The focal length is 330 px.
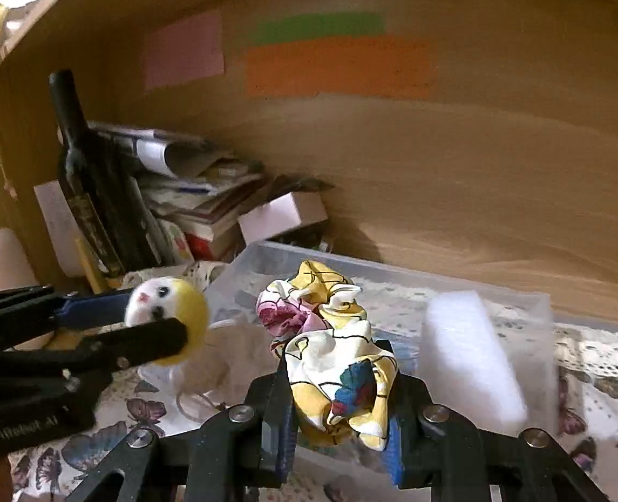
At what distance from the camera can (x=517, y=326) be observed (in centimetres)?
24.0

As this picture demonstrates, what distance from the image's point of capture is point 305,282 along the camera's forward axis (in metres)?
0.127

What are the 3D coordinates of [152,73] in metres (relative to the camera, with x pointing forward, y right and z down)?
(0.393, -0.230, -0.256)

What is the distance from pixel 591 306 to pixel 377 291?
0.283 m

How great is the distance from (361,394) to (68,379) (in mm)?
106

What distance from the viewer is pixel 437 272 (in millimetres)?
380

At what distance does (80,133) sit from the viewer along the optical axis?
0.874 ft

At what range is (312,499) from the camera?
0.577 feet

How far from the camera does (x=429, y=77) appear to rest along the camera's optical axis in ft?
0.880

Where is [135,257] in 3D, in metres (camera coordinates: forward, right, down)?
(0.333, -0.193, 0.004)

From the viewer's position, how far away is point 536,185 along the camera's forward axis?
0.898 feet

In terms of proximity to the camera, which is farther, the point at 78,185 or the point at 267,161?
the point at 267,161

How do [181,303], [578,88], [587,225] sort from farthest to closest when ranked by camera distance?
1. [587,225]
2. [578,88]
3. [181,303]

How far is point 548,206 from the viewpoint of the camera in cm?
27.7

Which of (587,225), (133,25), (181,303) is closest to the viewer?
(181,303)

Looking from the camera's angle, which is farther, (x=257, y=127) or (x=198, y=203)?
(x=257, y=127)

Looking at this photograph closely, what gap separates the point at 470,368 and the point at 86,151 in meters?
0.366

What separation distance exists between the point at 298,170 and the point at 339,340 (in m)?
0.310

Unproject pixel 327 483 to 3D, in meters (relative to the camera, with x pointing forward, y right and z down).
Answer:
(0.184, 0.010, 0.157)

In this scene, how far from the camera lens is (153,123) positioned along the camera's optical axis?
1.444ft

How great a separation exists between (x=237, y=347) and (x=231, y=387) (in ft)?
0.088

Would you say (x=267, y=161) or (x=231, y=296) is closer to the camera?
(x=231, y=296)

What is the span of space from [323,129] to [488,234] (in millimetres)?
215
